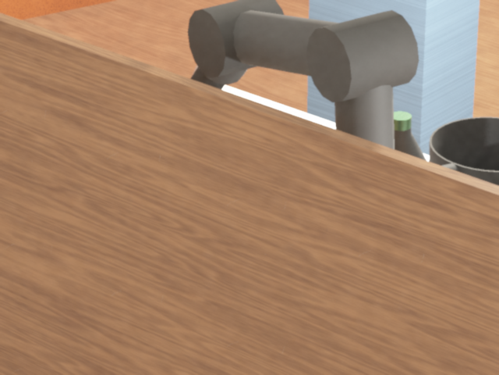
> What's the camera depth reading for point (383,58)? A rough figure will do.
2.5 metres
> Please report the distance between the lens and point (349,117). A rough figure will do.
2.5 metres
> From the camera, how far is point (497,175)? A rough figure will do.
3.1 metres
